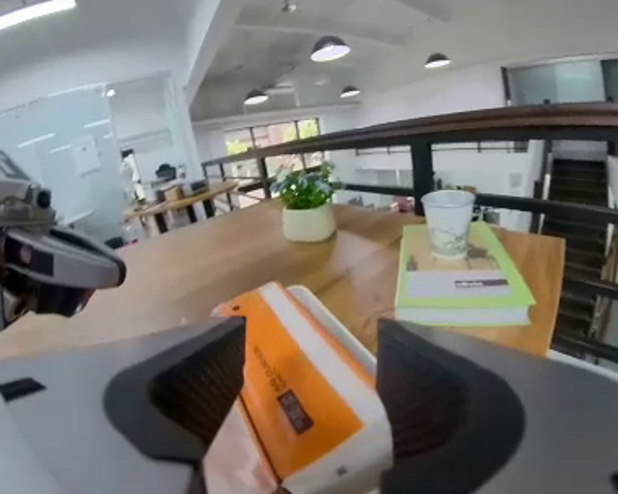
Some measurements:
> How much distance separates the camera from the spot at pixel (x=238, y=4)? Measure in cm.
around 125.2 cm
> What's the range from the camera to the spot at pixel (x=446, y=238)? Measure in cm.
around 33.7 cm
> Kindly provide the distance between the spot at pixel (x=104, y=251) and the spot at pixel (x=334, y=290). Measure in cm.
around 31.6 cm
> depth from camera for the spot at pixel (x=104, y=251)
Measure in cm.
around 18.8 cm
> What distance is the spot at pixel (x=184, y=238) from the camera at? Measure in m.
around 0.757 m
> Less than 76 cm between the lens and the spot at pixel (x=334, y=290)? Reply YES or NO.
YES
